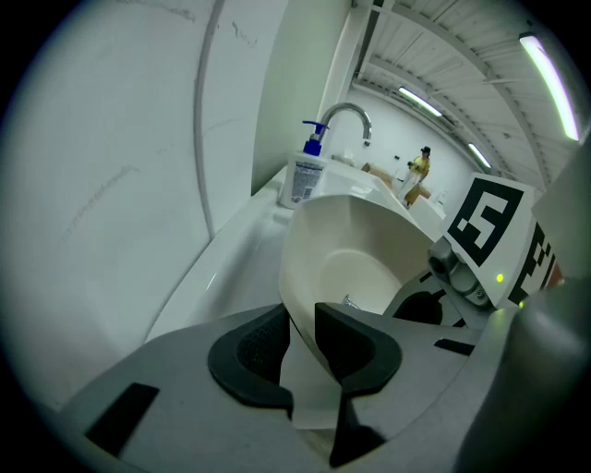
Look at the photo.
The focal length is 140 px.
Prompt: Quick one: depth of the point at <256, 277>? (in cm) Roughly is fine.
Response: 17cm.

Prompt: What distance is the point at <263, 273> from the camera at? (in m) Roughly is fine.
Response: 0.18m.

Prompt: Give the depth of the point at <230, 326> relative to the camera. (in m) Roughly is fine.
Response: 0.06m.

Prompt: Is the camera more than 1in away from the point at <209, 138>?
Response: Yes.

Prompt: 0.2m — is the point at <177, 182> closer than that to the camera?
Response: Yes.

